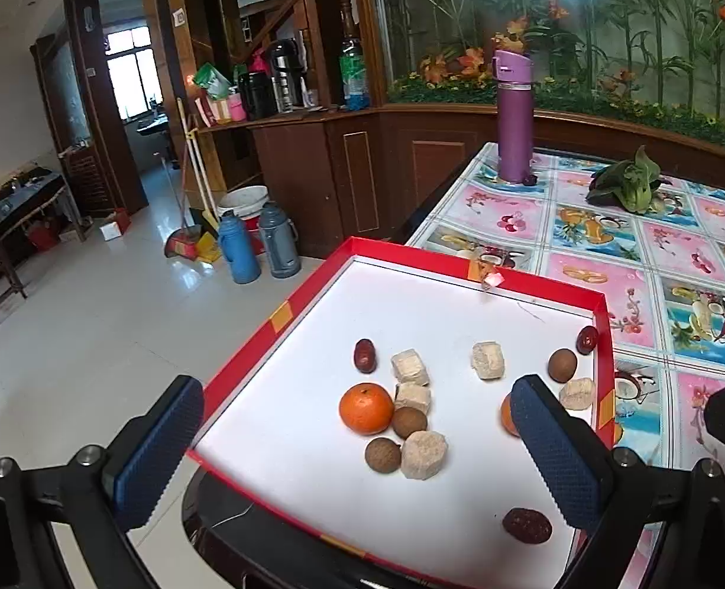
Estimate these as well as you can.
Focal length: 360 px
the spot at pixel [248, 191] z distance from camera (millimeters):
1857
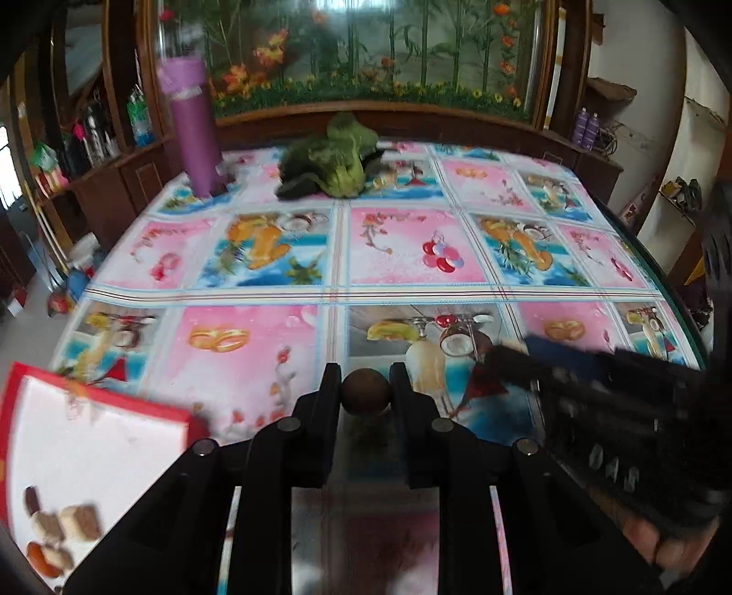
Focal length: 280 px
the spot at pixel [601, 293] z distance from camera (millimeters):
232
